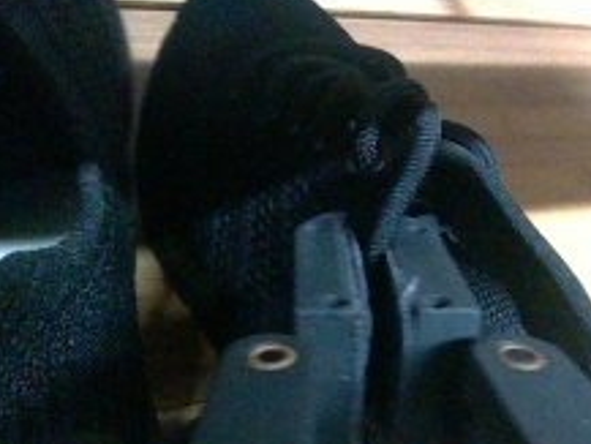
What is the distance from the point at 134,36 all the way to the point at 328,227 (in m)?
0.210

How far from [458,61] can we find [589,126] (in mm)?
78

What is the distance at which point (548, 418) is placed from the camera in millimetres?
61

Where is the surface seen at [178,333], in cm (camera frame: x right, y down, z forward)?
(-3.8, 3.7, 19.3)

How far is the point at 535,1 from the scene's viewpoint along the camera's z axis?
0.375 metres

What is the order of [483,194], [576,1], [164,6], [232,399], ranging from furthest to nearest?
[576,1]
[164,6]
[483,194]
[232,399]

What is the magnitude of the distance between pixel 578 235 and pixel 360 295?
0.717 ft

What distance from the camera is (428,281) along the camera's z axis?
87mm

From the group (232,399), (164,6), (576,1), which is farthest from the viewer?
(576,1)

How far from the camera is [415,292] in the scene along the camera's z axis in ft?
0.279

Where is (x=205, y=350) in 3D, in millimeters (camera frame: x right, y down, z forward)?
(-29, 42, 193)

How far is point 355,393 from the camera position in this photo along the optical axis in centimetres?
8.1

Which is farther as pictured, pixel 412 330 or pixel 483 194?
pixel 483 194

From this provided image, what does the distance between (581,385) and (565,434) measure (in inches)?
0.40

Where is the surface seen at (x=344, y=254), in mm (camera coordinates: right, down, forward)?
(8, 5, 93)

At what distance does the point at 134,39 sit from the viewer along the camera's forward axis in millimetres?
276

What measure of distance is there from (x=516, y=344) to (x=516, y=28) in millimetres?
323

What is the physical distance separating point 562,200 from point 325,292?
0.230 meters

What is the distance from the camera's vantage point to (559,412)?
0.204 feet

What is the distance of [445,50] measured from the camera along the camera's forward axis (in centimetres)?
32.2

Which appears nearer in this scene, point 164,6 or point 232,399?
point 232,399

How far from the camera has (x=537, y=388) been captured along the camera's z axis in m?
0.067
